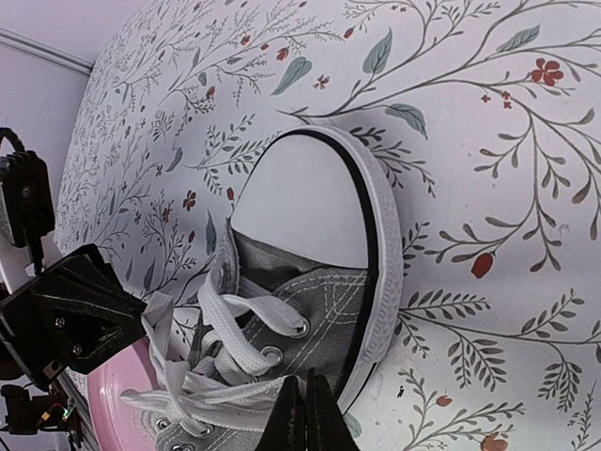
Tell me which of the surface at x=124, y=341 and the surface at x=518, y=83 is more distant from the lens. Reply in plain English.
The surface at x=124, y=341, it's more distant.
How far off is the surface at x=518, y=83 from the surface at x=165, y=323? A rough figure will do. Reply in plain English.
About 0.20 m apart.
Distance from the surface at x=480, y=229 to the surface at x=124, y=341? A rough figure will do. Reply in plain English.
0.18 m
distance camera the surface at x=165, y=323
A rough figure will do. Reply in plain English.
It's roughly 0.15 m from the lens.
